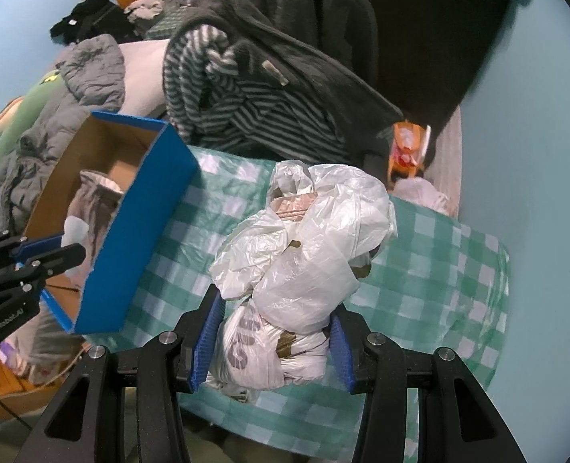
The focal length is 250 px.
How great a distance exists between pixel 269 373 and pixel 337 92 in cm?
41.8

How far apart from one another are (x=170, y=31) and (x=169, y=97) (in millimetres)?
1367

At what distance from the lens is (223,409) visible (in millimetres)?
266

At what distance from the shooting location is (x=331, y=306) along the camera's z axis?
93 mm

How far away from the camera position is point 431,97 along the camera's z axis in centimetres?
76.8

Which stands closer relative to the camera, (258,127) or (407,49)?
(258,127)

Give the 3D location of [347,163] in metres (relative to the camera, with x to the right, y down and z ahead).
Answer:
(0.145, -0.158, 0.547)

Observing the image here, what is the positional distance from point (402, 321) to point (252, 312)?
0.271 metres

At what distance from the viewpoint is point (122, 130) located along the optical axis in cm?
33.1

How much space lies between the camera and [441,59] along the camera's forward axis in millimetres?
584

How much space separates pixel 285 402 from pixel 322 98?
18.69 inches

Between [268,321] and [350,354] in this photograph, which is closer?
[350,354]

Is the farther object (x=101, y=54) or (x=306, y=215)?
(x=101, y=54)

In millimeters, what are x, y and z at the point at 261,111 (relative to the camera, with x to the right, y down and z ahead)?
(-49, -262, 493)

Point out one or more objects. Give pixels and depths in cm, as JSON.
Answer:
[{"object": "crumpled white plastic bag", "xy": [314, 250], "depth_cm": 8.7}]

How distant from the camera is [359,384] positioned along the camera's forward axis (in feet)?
0.206

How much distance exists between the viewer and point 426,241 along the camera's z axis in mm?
316

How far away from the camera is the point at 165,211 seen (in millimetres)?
331
